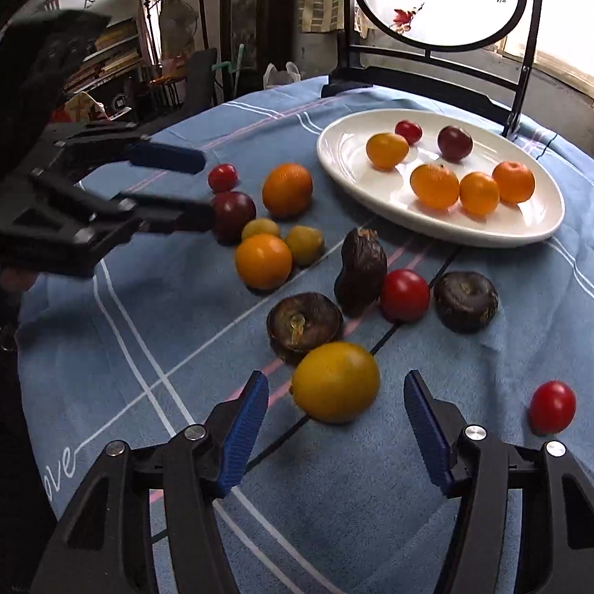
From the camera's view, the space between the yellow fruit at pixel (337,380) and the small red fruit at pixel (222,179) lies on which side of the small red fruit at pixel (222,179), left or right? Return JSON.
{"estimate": "right"}
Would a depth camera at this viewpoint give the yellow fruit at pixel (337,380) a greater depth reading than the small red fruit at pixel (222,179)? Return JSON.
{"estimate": "no"}
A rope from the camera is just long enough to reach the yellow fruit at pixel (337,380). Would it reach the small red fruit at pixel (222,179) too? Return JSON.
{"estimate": "no"}
